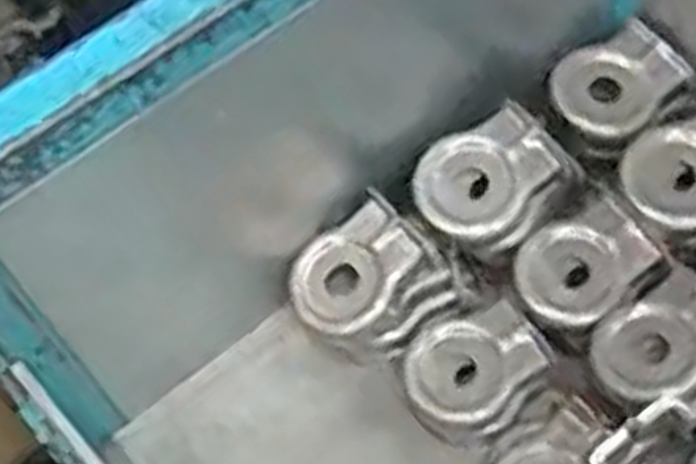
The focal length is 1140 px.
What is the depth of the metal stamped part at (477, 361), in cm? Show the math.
Edge pixels: (416, 416), (535, 327)
True size ~ 13.1 cm
Apparent size = sqrt((535 - 416)**2 + (416 - 327)**2) = 149 px
Distance = focal length * true size / apparent size = 1140 * 13.1 / 149 = 100.2 cm
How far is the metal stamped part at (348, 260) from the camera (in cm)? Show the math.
Edge pixels: (401, 217), (305, 325)
True size ~ 12.5 cm
Apparent size = sqrt((401 - 305)**2 + (325 - 217)**2) = 144 px
Distance = focal length * true size / apparent size = 1140 * 12.5 / 144 = 99.0 cm
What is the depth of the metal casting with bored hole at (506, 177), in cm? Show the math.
Edge pixels: (434, 229), (544, 129)
True size ~ 13.1 cm
Apparent size = sqrt((544 - 434)**2 + (229 - 129)**2) = 149 px
Distance = focal length * true size / apparent size = 1140 * 13.1 / 149 = 100.2 cm
